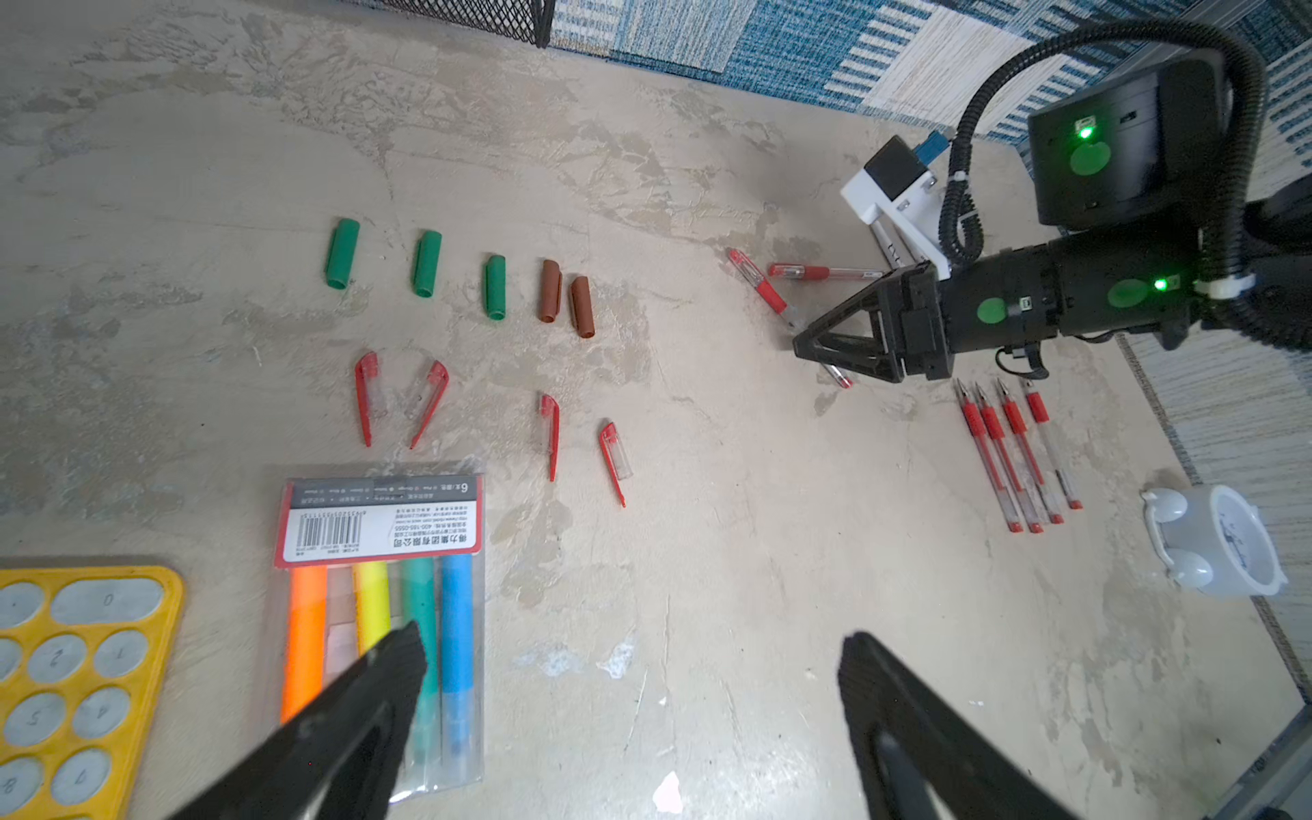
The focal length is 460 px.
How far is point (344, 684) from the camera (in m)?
0.08
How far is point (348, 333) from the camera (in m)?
0.27
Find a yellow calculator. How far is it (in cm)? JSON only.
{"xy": [89, 622], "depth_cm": 18.8}
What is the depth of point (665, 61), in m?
0.47
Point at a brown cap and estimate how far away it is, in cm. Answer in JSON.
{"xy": [581, 297], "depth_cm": 32.4}
